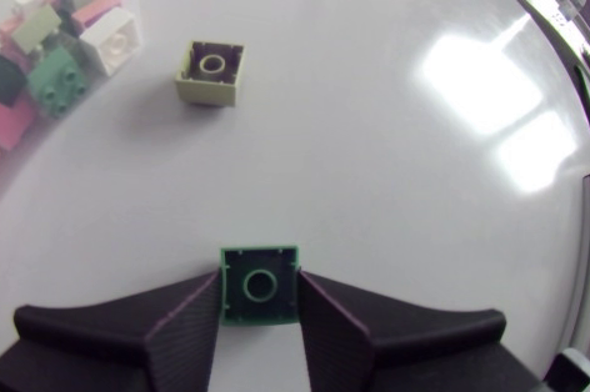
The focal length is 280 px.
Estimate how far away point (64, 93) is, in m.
0.13
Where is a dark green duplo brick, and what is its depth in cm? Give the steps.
Location: (259, 269)
Endpoints: (259, 247), (259, 325)
Span in the image = 325 − 247 = 78 px
True span ≈ 3.2 cm
Distance from the camera = focal length × true span / span in the image = 280 × 3.2 / 78 = 11.5 cm
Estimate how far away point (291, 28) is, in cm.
17.2
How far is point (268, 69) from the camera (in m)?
0.16
